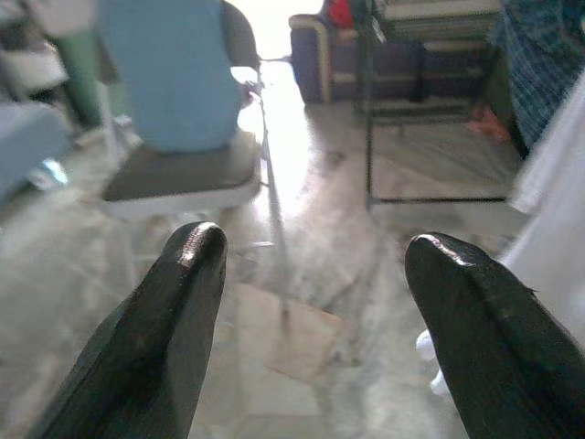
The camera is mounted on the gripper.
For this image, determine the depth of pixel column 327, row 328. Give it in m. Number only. 0.980
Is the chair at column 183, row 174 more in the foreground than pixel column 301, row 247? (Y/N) Y
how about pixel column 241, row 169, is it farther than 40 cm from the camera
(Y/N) Y
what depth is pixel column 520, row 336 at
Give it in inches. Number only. 2.4
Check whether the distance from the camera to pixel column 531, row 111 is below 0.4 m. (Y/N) N
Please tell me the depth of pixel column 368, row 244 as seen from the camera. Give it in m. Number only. 1.227
